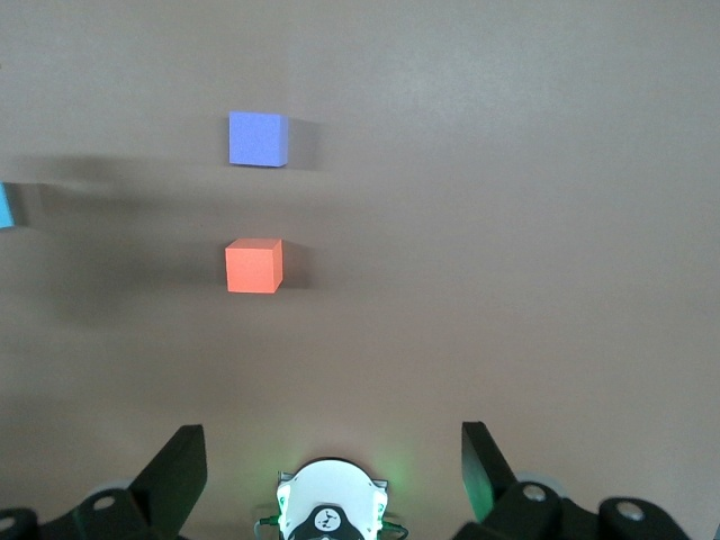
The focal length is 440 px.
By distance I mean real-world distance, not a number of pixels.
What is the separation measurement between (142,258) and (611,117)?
66.9 centimetres

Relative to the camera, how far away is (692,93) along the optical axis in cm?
54.5

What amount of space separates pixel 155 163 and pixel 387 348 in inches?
16.54

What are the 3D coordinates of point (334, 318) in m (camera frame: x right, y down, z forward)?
(-0.042, 0.070, 0.652)

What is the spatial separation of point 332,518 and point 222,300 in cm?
35.8

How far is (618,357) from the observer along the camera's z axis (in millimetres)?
661

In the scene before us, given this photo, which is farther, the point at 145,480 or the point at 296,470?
the point at 296,470

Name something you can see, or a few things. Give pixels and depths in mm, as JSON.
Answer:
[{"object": "orange block", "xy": [253, 267], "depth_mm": 563}, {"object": "blue block", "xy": [6, 206], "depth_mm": 571}, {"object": "purple block", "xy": [258, 138], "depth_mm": 514}]

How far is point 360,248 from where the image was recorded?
617mm

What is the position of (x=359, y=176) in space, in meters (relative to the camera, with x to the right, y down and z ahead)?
(-0.005, -0.129, 0.586)

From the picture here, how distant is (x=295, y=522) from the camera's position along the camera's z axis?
649 mm

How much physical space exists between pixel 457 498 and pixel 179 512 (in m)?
0.740

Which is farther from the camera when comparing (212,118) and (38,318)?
(38,318)

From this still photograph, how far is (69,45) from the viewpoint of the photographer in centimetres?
54.3

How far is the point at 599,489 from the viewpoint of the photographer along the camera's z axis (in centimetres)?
74.0

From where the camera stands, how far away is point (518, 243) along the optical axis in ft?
2.003

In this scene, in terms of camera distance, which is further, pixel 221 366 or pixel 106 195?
pixel 221 366

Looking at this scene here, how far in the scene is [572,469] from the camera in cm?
72.8
